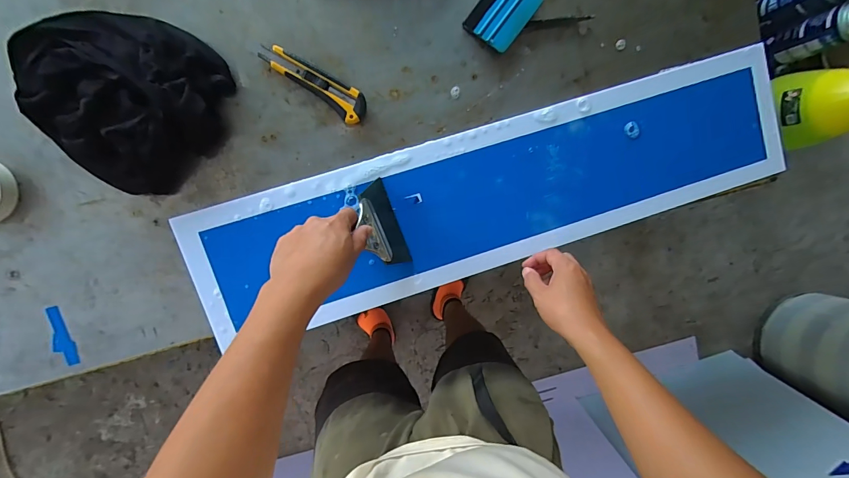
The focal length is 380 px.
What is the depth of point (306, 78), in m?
0.494
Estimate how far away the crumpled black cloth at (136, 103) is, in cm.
45.9
